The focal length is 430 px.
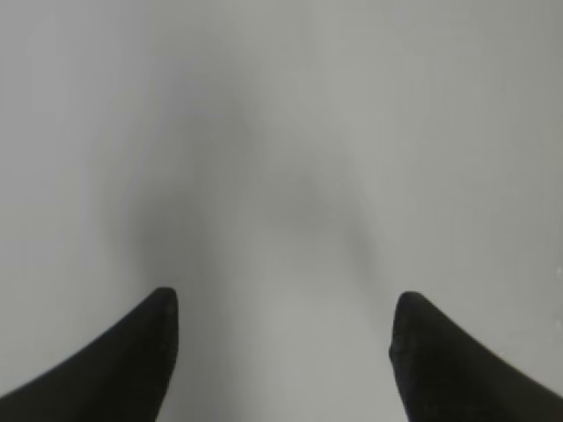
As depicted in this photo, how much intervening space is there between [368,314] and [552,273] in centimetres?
11.2

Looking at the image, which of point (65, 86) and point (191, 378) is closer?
point (191, 378)

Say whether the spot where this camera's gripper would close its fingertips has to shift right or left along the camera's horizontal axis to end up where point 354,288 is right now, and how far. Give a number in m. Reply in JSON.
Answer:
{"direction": "right", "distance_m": 0.043}

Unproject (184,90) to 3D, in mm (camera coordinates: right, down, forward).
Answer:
(-68, -74, 302)

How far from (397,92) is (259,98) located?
0.09m

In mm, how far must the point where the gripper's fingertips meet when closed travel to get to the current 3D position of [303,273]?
152

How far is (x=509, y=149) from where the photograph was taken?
0.909 feet

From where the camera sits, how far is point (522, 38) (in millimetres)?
292

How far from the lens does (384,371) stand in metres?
0.26

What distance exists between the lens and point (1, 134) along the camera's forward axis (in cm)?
30.5

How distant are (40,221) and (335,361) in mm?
212

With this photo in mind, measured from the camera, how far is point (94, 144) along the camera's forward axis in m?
0.30

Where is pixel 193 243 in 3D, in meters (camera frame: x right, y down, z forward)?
(-0.057, 0.031, 0.280)

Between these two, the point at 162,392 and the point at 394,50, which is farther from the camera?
the point at 394,50

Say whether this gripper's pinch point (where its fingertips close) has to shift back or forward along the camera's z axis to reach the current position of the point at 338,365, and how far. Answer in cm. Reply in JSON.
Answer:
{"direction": "forward", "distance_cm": 13.9}

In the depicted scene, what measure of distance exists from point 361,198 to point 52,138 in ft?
0.70

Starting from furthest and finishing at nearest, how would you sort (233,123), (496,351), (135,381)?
(233,123), (496,351), (135,381)

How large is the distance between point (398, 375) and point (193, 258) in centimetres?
18.5

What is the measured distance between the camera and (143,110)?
30.1 cm

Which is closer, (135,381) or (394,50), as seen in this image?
(135,381)

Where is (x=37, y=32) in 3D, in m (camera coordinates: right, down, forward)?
(-0.179, -0.121, 0.320)

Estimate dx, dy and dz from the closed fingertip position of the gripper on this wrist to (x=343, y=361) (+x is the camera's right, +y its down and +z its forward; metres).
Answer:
(0.035, 0.067, 0.139)

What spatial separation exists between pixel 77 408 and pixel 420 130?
260 millimetres

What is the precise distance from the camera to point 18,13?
1.064 feet

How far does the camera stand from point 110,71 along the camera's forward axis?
0.31m

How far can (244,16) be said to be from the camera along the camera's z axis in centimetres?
31.1

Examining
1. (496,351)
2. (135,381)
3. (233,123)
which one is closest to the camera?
(135,381)
